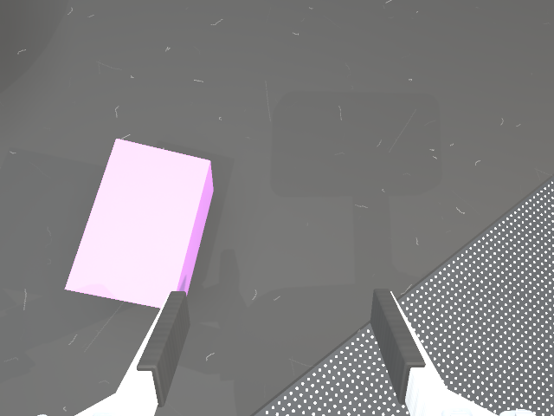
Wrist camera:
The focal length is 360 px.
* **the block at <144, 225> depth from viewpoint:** 16.1cm
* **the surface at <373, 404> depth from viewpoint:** 85.0cm
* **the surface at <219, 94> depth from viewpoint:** 23.8cm
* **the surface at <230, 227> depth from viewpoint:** 21.9cm
